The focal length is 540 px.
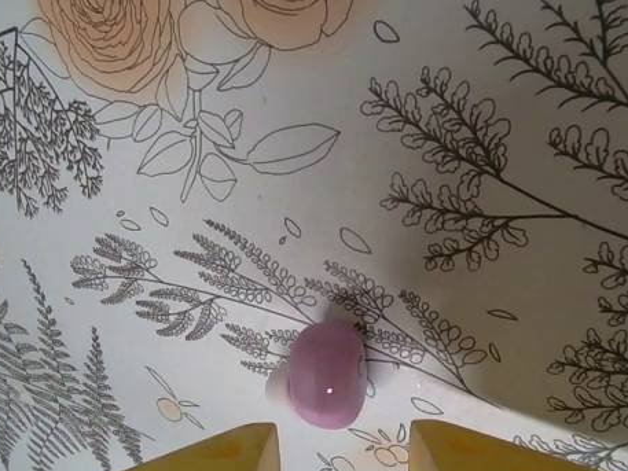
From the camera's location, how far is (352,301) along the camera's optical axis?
0.106 metres

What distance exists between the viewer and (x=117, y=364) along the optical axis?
0.498 ft

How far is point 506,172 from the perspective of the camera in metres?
0.083

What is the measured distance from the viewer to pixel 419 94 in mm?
85

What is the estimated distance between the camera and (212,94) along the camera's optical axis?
104mm

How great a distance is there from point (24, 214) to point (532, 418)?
13.4 cm

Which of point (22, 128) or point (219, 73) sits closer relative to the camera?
point (219, 73)

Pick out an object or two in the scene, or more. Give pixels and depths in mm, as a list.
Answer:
- floral table (608,35): 70 mm
- tiny rounded pink-purple plastic earbud (326,376): 102 mm

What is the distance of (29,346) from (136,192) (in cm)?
8.2

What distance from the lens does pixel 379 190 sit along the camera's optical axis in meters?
0.094

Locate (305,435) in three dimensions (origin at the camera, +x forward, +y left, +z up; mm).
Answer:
(126, 2, -47)

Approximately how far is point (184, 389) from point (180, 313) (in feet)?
0.077

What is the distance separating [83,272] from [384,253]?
8.6 centimetres

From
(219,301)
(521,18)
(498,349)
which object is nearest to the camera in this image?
(521,18)

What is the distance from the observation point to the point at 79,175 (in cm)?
13.0

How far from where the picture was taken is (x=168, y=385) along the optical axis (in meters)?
0.144

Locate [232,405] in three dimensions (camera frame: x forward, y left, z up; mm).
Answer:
(135, 20, -43)

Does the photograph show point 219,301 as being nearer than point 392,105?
No
